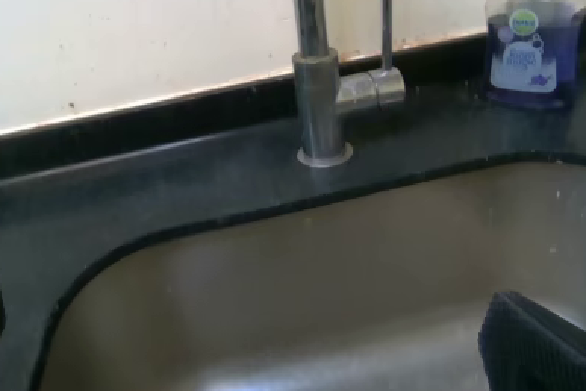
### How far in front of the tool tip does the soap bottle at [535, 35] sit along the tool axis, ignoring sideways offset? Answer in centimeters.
36.0 cm

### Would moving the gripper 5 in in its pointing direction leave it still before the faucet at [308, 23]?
Yes

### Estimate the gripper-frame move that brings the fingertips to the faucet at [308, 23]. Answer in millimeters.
Right by 44 mm; down by 29 mm; forward by 304 mm

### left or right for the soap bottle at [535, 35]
Right

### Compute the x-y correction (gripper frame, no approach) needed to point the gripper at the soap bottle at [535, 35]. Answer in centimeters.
Right by 25.2 cm; down by 5.4 cm

